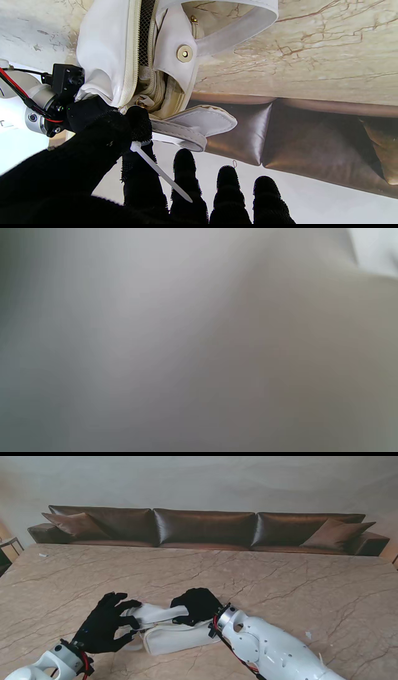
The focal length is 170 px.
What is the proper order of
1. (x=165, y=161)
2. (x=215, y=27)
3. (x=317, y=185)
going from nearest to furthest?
(x=215, y=27) < (x=317, y=185) < (x=165, y=161)

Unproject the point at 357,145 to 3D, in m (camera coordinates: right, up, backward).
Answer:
(0.416, -0.069, -0.427)

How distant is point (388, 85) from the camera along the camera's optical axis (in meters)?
0.306

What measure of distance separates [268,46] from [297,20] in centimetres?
6.5

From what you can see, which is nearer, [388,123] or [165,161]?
[388,123]

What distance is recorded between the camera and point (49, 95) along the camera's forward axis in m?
0.246

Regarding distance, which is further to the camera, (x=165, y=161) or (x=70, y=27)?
(x=165, y=161)

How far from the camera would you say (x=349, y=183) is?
415 mm

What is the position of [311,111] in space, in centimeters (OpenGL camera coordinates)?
(33.8, 1.8, -49.0)

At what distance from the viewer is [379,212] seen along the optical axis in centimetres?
37.9

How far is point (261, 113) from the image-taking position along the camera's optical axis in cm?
55.1

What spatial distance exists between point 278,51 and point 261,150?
1.110 ft

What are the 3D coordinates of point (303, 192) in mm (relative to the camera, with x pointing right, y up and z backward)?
(289, -199, -450)

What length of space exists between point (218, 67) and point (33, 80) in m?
0.329

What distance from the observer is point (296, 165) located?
18.60 inches

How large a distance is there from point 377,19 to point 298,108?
1.231 ft

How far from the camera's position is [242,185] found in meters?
0.516

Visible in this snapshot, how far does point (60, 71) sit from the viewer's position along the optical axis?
24.2cm

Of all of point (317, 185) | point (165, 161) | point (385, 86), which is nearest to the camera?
point (385, 86)

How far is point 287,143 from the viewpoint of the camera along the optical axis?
0.496 m

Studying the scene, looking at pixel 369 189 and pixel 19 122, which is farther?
pixel 369 189

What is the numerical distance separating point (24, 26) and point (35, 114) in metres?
0.232

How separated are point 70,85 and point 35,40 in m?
0.276
